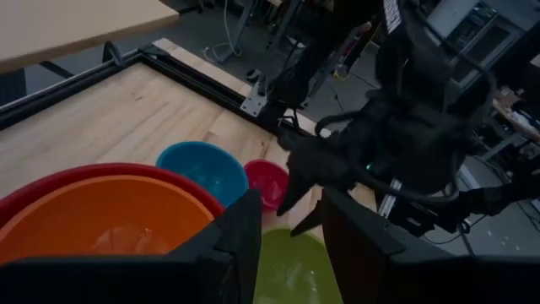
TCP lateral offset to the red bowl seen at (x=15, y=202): Left by 0.253 metres.
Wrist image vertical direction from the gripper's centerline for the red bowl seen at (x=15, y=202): Down.
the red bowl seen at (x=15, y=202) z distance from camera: 0.256 metres.
